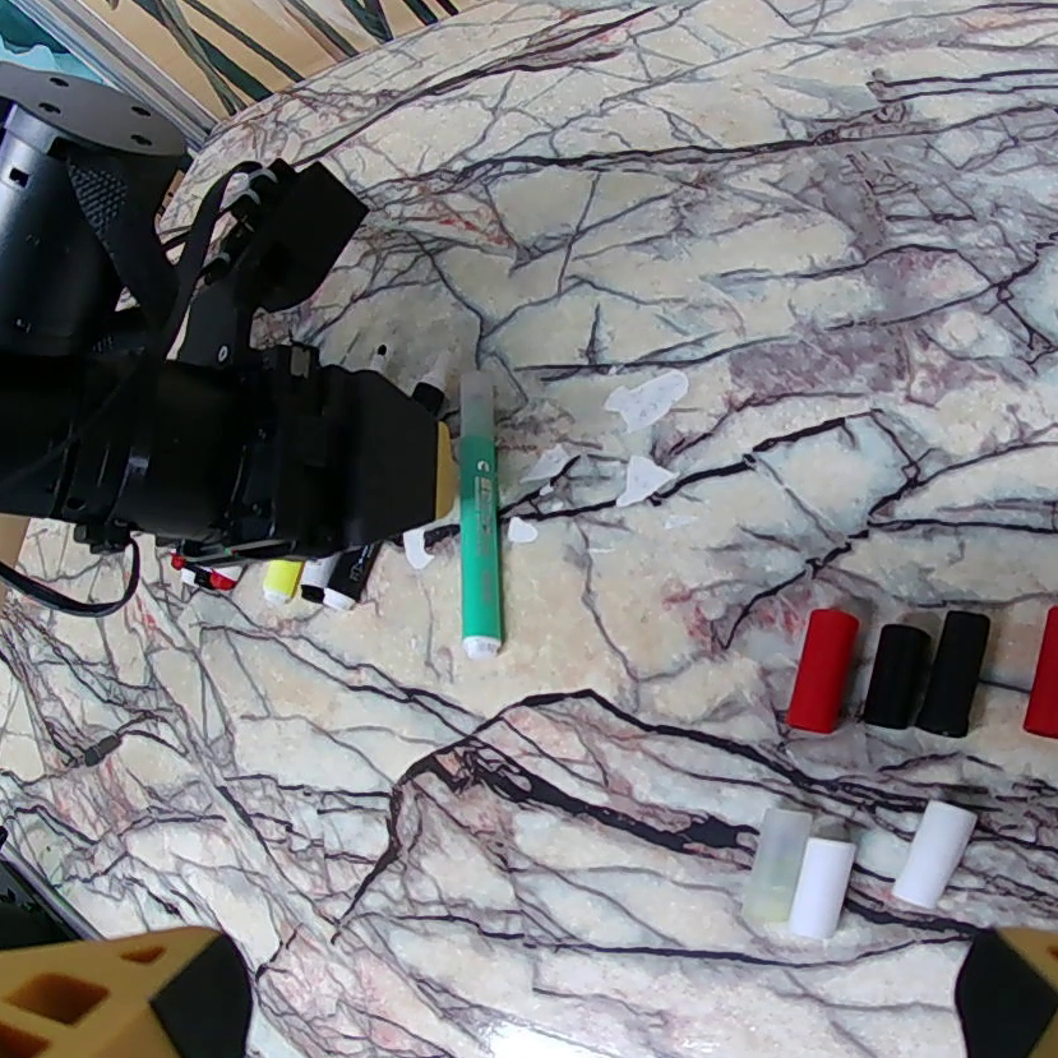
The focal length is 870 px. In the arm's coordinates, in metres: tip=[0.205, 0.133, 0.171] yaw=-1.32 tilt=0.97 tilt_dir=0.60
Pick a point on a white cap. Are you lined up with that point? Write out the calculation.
White cap: pixel (943, 831)
Going straight down, the gripper lands at: (883, 872)
Error right in the picture ~ 0.020 m
Error up in the picture ~ 0.011 m
Picture right, in the arm's axes = (cos(yaw), sin(yaw)) = (cos(-1.32), sin(-1.32)) = (0.248, -0.969)
Picture up, in the arm's axes = (-sin(yaw), cos(yaw)) = (0.969, 0.248)
Move = error right * picture right + error up * picture up = 0.020 * (0.248, -0.969) + 0.011 * (0.969, 0.248) = (0.016, -0.017) m
Goal = tip + move = (0.205, 0.133) + (0.016, -0.017) = (0.221, 0.116) m
Distance to move = sqrt(0.016**2 + (-0.017)**2) = 0.023 m
Lined up (within 0.02 m)? 0.023 >= 0.02, so no
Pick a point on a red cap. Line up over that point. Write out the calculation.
Red cap: pixel (830, 636)
Going straight down, the gripper lands at: (883, 872)
Error right in the picture ~ -0.010 m
Error up in the picture ~ 0.076 m
Picture right, in the arm's axes = (cos(yaw), sin(yaw)) = (cos(-1.32), sin(-1.32)) = (0.248, -0.969)
Picture up, in the arm's axes = (-sin(yaw), cos(yaw)) = (0.969, 0.248)
Move = error right * picture right + error up * picture up = -0.010 * (0.248, -0.969) + 0.076 * (0.969, 0.248) = (0.071, 0.029) m
Goal = tip + move = (0.205, 0.133) + (0.071, 0.029) = (0.276, 0.162) m
Distance to move = sqrt(0.071**2 + 0.029**2) = 0.077 m
Already lined up (within 0.02 m)? 0.077 >= 0.02, so no
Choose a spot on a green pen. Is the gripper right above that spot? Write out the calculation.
Green pen: pixel (479, 467)
Going straight down, the gripper lands at: (883, 872)
Error right in the picture ~ -0.153 m
Error up in the picture ~ 0.168 m
Picture right, in the arm's axes = (cos(yaw), sin(yaw)) = (cos(-1.32), sin(-1.32)) = (0.248, -0.969)
Picture up, in the arm's axes = (-sin(yaw), cos(yaw)) = (0.969, 0.248)
Move = error right * picture right + error up * picture up = -0.153 * (0.248, -0.969) + 0.168 * (0.969, 0.248) = (0.125, 0.190) m
Goal = tip + move = (0.205, 0.133) + (0.125, 0.190) = (0.330, 0.323) m
Distance to move = sqrt(0.125**2 + 0.190**2) = 0.227 m
Lined up (within 0.02 m)? 0.227 >= 0.02, so no
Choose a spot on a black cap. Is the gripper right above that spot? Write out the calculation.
Black cap: pixel (961, 654)
Going straight down, the gripper lands at: (883, 872)
Error right in the picture ~ 0.030 m
Error up in the picture ~ 0.064 m
Picture right, in the arm's axes = (cos(yaw), sin(yaw)) = (cos(-1.32), sin(-1.32)) = (0.248, -0.969)
Picture up, in the arm's axes = (-sin(yaw), cos(yaw)) = (0.969, 0.248)
Move = error right * picture right + error up * picture up = 0.030 * (0.248, -0.969) + 0.064 * (0.969, 0.248) = (0.069, -0.013) m
Goal = tip + move = (0.205, 0.133) + (0.069, -0.013) = (0.274, 0.120) m
Distance to move = sqrt(0.069**2 + (-0.013)**2) = 0.070 m
Lined up (within 0.02 m)? 0.070 >= 0.02, so no
